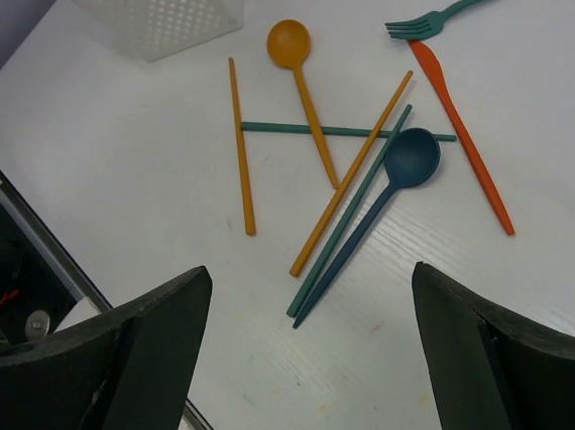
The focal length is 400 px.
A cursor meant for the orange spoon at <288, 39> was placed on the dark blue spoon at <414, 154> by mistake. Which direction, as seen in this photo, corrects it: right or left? Left
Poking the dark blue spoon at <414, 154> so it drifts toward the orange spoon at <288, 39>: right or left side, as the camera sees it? Right
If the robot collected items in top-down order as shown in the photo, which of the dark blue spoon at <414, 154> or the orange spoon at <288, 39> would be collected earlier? The orange spoon
